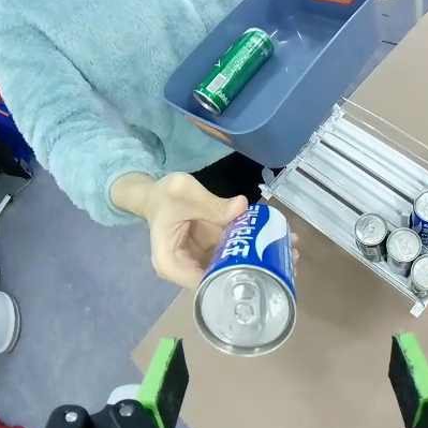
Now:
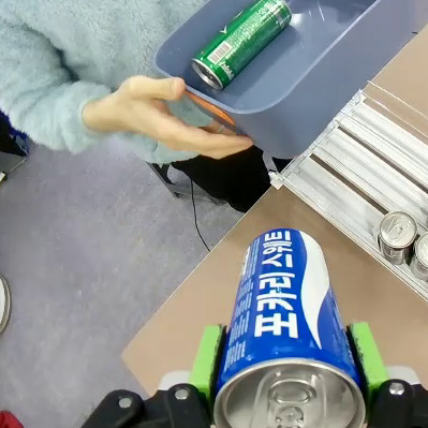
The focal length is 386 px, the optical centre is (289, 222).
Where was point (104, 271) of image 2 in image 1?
[111, 287]
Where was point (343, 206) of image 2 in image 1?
[326, 212]
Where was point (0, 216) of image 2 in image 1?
[7, 237]
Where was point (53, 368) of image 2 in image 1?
[63, 382]
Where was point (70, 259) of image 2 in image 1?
[77, 276]
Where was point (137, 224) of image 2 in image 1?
[141, 241]
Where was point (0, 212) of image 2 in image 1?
[7, 233]
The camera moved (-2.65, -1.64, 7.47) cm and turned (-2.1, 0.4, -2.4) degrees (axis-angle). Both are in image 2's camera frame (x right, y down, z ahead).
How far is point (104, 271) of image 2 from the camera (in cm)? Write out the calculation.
Same point in image 1: (111, 287)
Lens distortion: too large to triangulate
Depth by eye ≈ 171.4 cm
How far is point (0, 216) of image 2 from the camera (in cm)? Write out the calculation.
Same point in image 1: (7, 237)
Lens distortion: too large to triangulate
Depth by eye ≈ 202.1 cm
